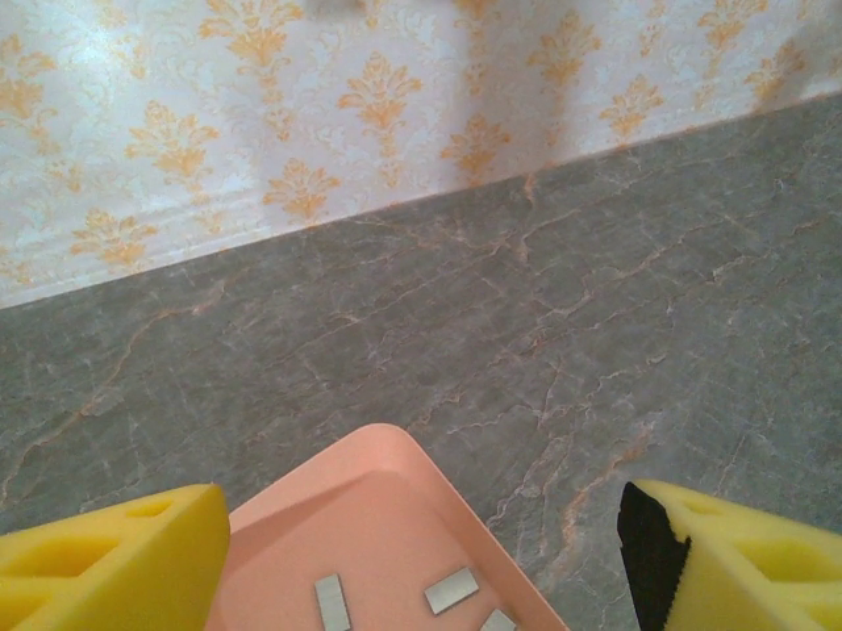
Operator: Teleop check — nudging the hand 30 cm forward, would it still be short of the salmon-pink tray at (396, 460)?
Robot: nope
Operator: how far is the salmon-pink tray at (396, 460) off the gripper centerline, left or right?
Robot: 1.3 cm left
